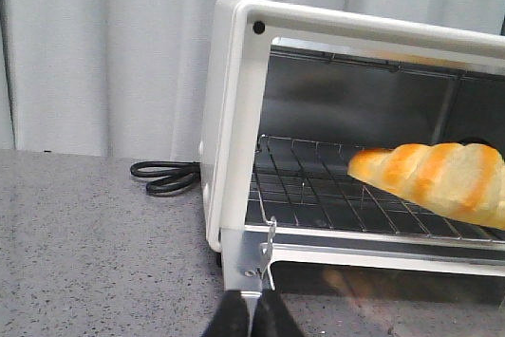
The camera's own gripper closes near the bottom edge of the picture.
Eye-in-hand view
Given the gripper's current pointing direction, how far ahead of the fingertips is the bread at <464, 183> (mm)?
207 millimetres
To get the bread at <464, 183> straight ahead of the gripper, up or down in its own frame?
Down
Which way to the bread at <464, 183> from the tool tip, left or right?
Right
